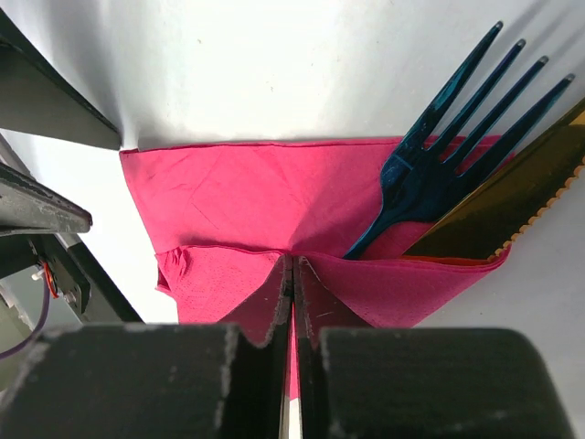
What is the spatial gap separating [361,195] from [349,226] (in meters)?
0.013

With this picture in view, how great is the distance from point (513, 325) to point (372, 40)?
0.306 feet

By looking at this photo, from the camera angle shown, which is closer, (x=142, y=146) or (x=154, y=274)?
(x=142, y=146)

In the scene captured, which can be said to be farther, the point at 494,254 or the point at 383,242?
the point at 383,242

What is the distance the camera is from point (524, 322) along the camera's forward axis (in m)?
0.104

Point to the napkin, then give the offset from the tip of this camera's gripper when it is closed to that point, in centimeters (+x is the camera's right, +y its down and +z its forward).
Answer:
(247, 198), offset (-2.0, -2.7, 0.7)

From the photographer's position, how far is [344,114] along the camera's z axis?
114mm

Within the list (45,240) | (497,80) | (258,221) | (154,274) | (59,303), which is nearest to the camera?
(497,80)

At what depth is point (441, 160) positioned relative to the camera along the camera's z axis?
98 mm

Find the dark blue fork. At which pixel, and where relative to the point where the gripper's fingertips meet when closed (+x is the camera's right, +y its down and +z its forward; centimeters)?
(422,180), offset (3.7, -2.9, -4.7)

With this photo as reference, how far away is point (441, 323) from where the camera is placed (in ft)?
0.399

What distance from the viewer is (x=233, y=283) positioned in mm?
180

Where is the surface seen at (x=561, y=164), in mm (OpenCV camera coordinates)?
(62, -13, 82)

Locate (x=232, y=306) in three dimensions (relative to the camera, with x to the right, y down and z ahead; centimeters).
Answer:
(-3.3, 4.4, 18.5)

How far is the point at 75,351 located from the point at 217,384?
0.54 inches

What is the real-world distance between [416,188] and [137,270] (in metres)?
0.232

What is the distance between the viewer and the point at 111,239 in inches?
10.96

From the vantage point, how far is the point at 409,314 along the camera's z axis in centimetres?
12.2

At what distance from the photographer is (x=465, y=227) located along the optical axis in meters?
0.100
